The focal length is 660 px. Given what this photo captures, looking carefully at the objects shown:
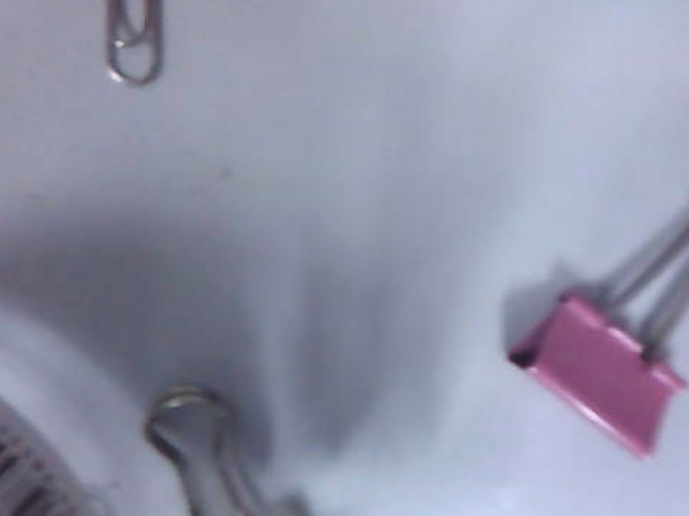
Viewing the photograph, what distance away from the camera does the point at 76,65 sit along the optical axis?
10.8 cm

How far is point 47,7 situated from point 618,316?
0.10 meters

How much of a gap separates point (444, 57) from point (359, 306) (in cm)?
4.3

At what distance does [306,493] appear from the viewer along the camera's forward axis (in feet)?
0.39

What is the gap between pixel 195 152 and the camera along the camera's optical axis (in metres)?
0.11

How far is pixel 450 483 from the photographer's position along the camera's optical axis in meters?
0.12

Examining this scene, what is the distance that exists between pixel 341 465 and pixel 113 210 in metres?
0.06

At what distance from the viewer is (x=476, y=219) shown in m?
0.11

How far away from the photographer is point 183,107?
0.357 feet

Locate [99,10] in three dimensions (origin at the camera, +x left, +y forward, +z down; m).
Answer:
(0.038, 0.107, -0.038)

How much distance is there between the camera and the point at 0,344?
4.58 inches

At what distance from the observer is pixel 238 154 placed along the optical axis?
11.0 centimetres

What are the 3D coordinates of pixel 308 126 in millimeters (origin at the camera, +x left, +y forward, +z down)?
(6, 109, -21)

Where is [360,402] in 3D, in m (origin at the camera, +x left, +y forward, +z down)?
(-0.003, 0.116, 0.026)

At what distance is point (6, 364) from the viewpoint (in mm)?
117

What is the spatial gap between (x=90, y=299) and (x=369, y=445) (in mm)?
55

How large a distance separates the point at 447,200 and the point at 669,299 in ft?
0.14

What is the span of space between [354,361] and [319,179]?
0.106 feet
